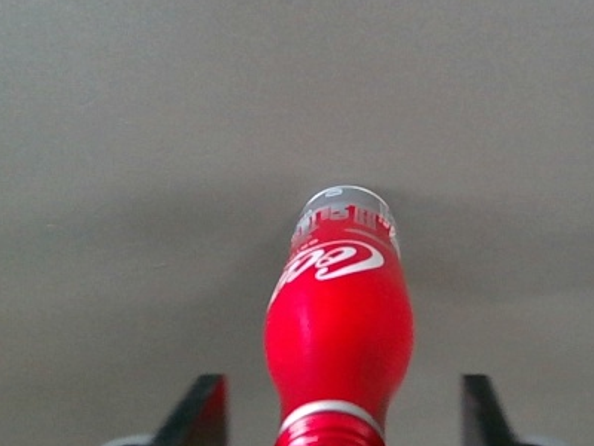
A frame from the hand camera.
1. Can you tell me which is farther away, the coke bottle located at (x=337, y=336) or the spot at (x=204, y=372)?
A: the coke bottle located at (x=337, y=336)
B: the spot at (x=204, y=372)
B
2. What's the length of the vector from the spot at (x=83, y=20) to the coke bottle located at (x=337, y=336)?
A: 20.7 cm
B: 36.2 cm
A
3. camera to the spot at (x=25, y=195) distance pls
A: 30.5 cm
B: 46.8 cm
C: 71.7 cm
A
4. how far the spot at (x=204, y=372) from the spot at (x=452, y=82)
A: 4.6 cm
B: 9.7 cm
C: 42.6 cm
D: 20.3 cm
D
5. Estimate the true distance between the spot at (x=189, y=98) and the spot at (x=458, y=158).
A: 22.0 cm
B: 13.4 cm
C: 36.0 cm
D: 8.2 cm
B
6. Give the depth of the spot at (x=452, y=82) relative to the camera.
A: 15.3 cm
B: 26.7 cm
B
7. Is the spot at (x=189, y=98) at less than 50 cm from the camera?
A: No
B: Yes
B
